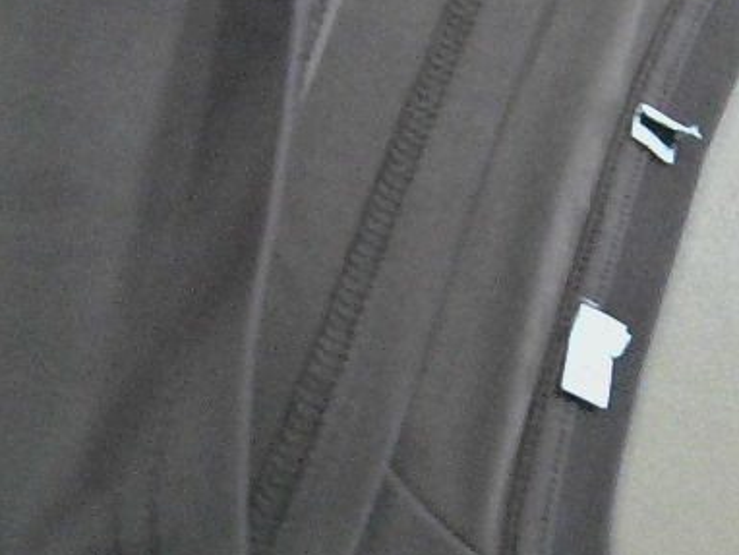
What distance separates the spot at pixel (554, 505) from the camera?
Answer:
17.8 centimetres
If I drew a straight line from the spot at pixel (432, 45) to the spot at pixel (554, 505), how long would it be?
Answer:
9.8 centimetres
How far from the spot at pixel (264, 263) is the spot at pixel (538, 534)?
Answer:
7.6 centimetres
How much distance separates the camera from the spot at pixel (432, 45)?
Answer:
18.7 centimetres
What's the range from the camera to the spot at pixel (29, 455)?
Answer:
15.1 centimetres
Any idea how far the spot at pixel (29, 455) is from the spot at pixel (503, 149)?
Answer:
10.9 centimetres
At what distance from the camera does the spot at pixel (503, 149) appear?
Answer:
18.9 centimetres
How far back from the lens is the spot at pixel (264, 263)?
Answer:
16.9 centimetres
